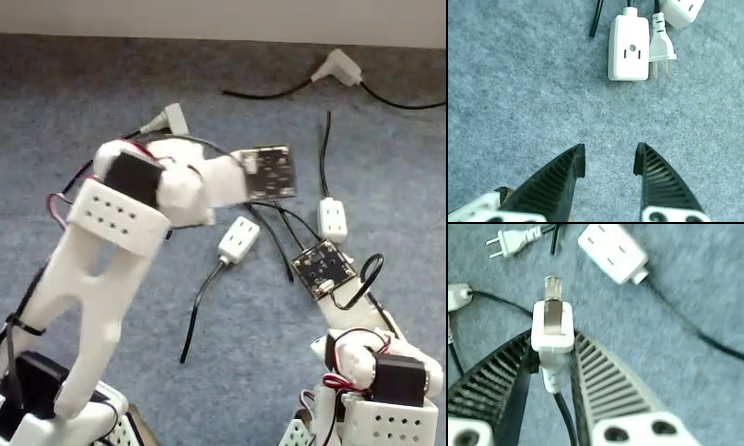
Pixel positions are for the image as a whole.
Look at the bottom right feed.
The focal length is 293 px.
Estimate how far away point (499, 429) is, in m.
0.079
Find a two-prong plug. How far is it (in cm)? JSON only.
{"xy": [552, 316], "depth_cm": 11.9}
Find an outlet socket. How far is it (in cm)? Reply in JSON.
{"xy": [612, 247], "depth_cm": 21.5}
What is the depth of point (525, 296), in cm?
27.2
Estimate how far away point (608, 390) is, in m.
0.091
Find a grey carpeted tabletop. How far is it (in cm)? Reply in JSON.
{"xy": [713, 254], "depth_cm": 20.8}
